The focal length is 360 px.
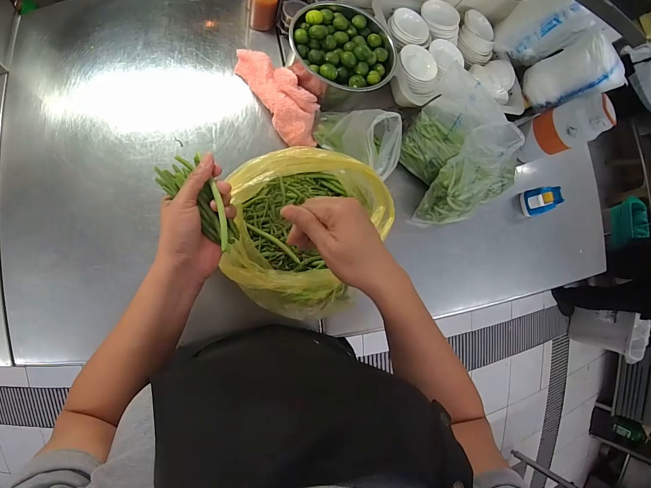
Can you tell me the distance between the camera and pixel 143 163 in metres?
0.517

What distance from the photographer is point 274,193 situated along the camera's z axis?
0.524 m

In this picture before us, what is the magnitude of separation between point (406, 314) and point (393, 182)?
358 mm

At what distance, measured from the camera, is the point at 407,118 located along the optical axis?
64.3 centimetres

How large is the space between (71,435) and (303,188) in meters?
0.445

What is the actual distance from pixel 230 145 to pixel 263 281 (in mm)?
256

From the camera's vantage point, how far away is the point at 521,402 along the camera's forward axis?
1760 mm

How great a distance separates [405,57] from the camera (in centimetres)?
57.2

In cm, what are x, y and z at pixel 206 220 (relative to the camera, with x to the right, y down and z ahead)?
(-12.8, -2.6, 37.7)

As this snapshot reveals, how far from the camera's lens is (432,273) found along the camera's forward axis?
655mm

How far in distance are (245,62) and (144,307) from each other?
17.27 inches

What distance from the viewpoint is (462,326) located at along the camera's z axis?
5.577 feet

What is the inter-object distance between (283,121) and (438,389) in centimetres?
44.0

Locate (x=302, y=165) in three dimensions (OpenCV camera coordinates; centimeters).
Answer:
(-2.8, -10.1, 45.8)

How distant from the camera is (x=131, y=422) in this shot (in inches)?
8.79

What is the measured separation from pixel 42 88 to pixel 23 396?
1504 millimetres

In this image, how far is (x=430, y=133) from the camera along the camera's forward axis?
1.897 ft

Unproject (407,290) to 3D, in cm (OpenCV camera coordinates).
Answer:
(8.7, 4.8, 37.5)
